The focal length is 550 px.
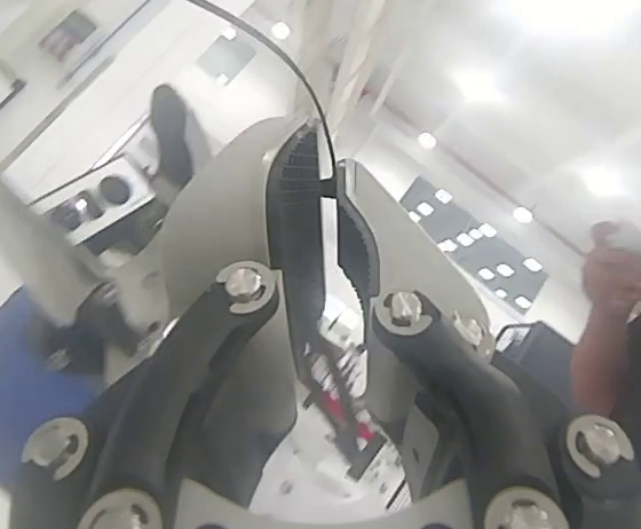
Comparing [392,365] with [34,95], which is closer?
[392,365]

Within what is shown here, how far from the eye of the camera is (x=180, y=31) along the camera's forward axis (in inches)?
176.96

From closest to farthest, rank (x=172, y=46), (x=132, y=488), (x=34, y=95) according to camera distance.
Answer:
1. (x=132, y=488)
2. (x=34, y=95)
3. (x=172, y=46)

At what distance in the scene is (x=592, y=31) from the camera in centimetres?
561.1

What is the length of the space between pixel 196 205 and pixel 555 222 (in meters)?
8.82

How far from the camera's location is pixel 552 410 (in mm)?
83

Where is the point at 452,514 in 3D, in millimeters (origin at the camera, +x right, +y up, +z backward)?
(15, -29, -67)

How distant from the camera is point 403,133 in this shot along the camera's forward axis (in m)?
9.03

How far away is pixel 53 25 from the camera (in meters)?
4.06

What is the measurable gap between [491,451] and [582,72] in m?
7.12

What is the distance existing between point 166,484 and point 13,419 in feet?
2.57

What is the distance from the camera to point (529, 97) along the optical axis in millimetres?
6882

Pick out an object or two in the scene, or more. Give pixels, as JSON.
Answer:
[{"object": "zip tie", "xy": [245, 28]}]

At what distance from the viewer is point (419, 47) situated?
7373 millimetres

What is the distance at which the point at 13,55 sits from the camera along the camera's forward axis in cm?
405.9

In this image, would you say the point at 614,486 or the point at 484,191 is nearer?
the point at 614,486

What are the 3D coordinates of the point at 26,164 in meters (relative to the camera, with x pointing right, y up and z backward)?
(-2.310, 0.777, -4.249)
